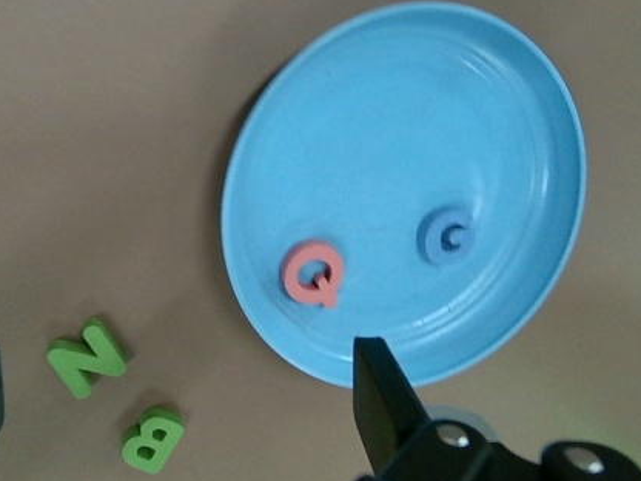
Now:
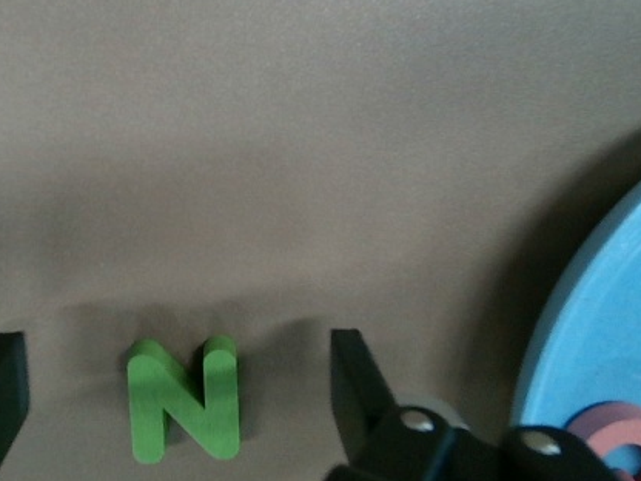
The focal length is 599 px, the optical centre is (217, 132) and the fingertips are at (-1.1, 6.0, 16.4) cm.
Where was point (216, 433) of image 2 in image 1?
[111, 365]
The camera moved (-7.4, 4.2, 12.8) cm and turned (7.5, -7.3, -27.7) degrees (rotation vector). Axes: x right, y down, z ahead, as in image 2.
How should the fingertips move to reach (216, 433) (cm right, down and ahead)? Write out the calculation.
In image 1: (111, 365)
Lens distortion: small
Corrected for the turn = (111, 365) rotated by (-7.5, 7.3, 27.7) degrees = (65, 388)
Disparity in x = 65 - 216 = -151 px
Pixels from centre = 65 - 217 = -152 px
Depth = (focal length * move right - pixels from centre * move ahead) / disparity = (599 * (-7.4) - (-152) * 12.8) / (-151) = (-4432.6 - (-1945.6)) / (-151) = -2487 / (-151) = 16.5 cm
Right of the camera = (x - centre x) * depth / focal length = (216 - 217) * 16.5 / 599 = 0.0 cm
Down from the camera = (y - centre y) * depth / focal length = (433 - 132) * 16.5 / 599 = 8.3 cm
From the fingertips = (right, down, depth) - fingertips = (0.0, 8.3, 16.5) - (-1.1, 6.0, 16.4) = (1.1, 2.3, 0.1) cm
Would the fingertips close on that exact spot? no
